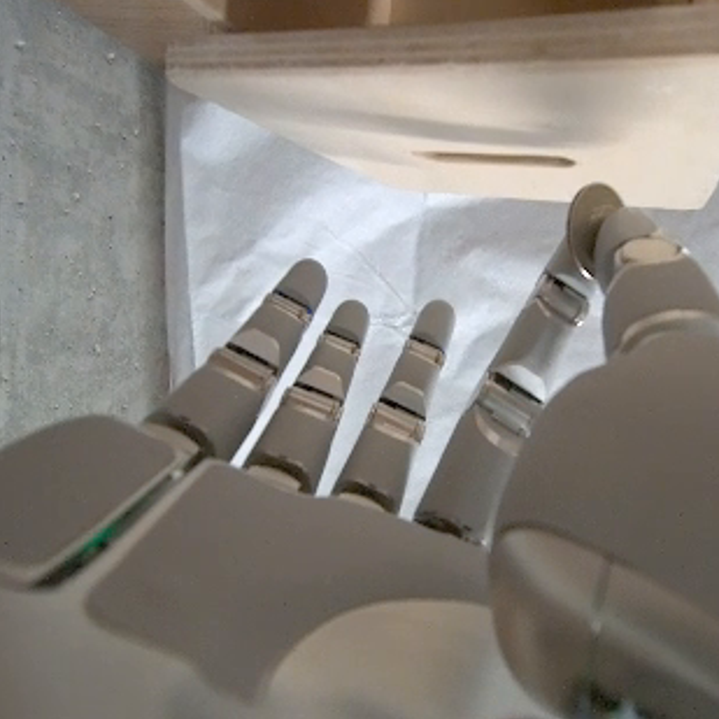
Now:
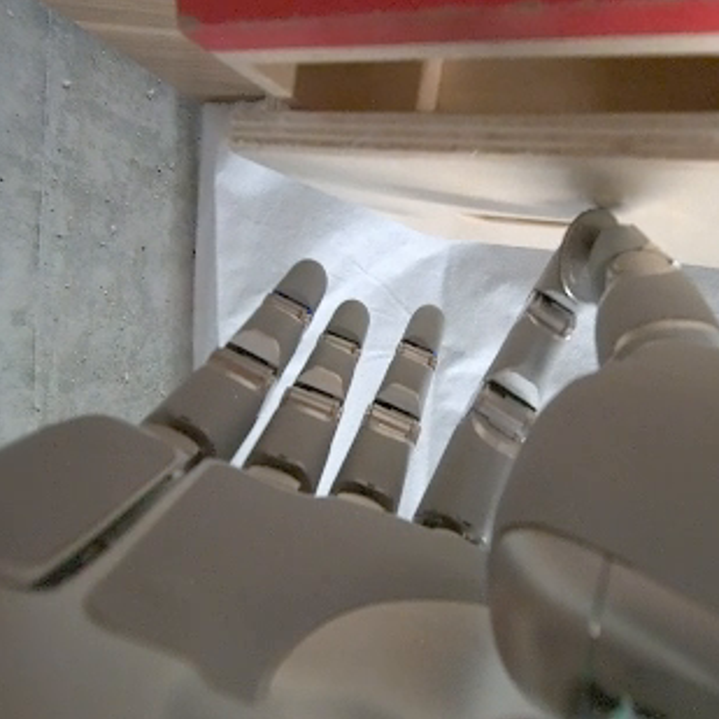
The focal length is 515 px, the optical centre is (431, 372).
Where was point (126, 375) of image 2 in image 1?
[98, 347]
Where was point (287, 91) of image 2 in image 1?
[219, 13]
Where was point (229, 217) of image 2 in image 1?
[196, 183]
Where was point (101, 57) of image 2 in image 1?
[55, 17]
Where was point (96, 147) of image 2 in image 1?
[55, 112]
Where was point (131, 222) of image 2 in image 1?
[95, 190]
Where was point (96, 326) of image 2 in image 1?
[63, 297]
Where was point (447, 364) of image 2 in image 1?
hidden
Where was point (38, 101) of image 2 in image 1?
out of view
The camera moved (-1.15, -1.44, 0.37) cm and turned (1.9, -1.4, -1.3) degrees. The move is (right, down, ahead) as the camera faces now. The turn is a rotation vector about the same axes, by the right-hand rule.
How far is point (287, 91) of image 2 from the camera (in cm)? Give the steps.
Same point in image 1: (219, 13)
Lens distortion: small, but non-square pixels can throw off triangulation
Depth by eye ≈ 12.9 cm
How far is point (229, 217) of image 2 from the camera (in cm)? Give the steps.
Same point in image 1: (196, 183)
Lens distortion: small, but non-square pixels can throw off triangulation
Depth by eye ≈ 46.9 cm
